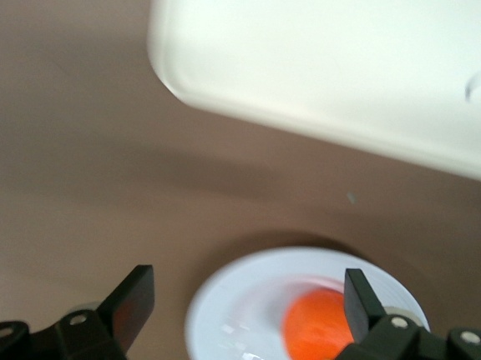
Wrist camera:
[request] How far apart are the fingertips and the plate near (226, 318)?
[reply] roughly 17.3cm
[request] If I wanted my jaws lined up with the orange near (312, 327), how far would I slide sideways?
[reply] 4.6cm to the right
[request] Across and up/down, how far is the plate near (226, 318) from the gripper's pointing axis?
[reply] 3.1cm to the left, 10.0cm down
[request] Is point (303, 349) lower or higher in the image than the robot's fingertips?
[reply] lower
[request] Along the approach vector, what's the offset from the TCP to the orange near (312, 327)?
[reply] roughly 10.1cm
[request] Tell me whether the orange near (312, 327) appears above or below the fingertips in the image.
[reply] below
